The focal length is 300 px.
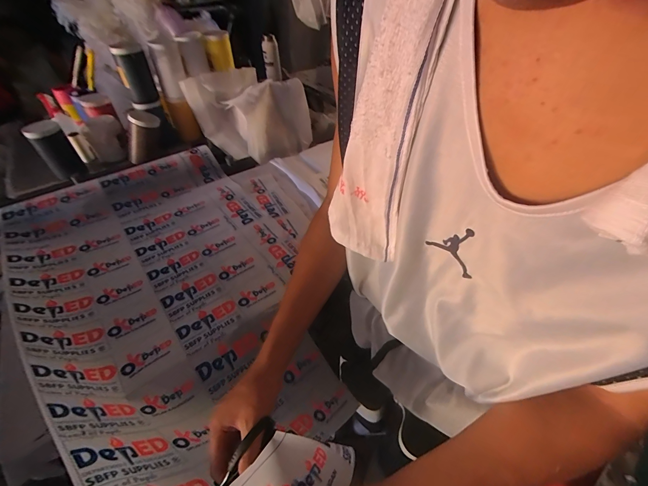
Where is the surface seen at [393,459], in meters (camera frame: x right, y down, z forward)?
(0.179, 0.556, 0.770)

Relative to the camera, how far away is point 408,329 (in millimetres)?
388

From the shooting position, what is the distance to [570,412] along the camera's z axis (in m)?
0.280

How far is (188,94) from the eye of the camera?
1.119 m

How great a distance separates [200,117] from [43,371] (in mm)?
984

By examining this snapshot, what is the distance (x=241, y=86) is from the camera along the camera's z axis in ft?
3.899

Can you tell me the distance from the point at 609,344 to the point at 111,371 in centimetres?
70.1

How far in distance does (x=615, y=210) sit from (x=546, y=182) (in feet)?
0.184

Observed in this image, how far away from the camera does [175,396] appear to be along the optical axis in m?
0.551

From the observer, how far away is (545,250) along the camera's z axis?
206 mm

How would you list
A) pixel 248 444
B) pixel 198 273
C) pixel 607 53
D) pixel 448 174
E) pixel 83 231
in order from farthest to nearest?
pixel 83 231 > pixel 198 273 > pixel 248 444 > pixel 448 174 > pixel 607 53

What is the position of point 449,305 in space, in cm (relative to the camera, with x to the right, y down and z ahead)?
(14.0, 6.9, 33.5)

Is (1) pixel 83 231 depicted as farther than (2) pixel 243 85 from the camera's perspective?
No

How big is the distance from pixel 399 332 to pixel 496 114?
11.32 inches

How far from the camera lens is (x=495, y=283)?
0.254 m

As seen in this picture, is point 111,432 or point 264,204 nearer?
point 111,432

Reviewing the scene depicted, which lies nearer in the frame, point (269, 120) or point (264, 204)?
point (264, 204)

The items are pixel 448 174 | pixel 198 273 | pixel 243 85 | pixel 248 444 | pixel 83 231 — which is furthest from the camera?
pixel 243 85

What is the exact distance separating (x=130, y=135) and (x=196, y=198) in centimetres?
37.1

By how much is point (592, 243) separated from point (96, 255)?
941 mm

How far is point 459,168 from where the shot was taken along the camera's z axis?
0.221 meters

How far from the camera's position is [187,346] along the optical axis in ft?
1.951

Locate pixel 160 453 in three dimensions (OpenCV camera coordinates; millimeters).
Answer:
(-230, 297, 424)
